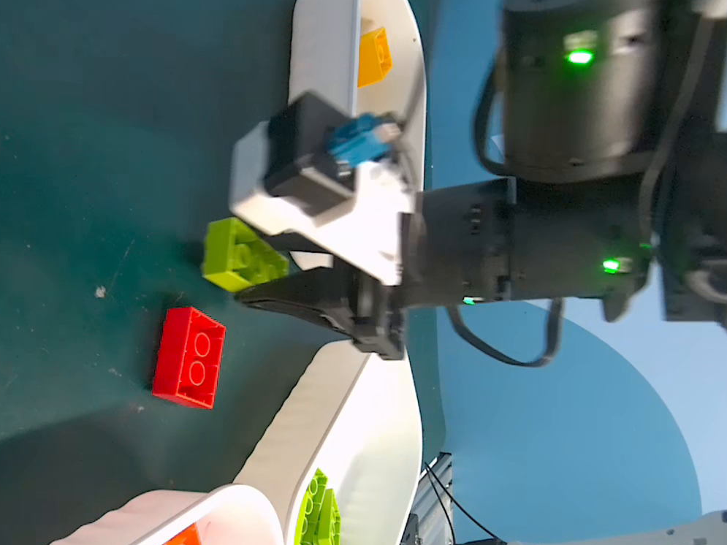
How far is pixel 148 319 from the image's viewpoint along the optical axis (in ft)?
0.836

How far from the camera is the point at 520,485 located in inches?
31.44

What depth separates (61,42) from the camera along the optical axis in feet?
0.741

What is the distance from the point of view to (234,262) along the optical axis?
0.931 feet

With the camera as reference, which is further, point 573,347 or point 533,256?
point 573,347

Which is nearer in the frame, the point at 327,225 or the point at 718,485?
the point at 327,225

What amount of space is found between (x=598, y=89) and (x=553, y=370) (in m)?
0.649

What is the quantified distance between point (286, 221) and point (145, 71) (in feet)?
0.460

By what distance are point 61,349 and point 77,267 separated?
38mm

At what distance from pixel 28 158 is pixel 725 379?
2.663 ft

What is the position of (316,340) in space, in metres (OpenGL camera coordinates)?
(-0.044, -0.058, -0.432)

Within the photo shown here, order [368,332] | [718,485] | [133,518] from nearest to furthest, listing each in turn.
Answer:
[133,518] → [368,332] → [718,485]

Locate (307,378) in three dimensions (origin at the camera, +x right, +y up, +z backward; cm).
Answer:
(-4.7, -8.3, -39.6)

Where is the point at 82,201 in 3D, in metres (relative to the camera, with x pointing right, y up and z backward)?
(-0.136, 0.033, -0.225)

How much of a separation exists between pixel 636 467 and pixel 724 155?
655 millimetres

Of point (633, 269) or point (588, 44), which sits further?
point (633, 269)

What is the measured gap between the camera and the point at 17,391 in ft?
0.595

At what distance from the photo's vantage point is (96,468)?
212 millimetres

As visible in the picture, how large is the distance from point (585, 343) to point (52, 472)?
0.734 m

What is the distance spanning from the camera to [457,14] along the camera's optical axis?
843 millimetres

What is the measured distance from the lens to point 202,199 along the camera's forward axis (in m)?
0.306

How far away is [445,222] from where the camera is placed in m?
0.261

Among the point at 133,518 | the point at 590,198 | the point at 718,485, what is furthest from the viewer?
the point at 718,485
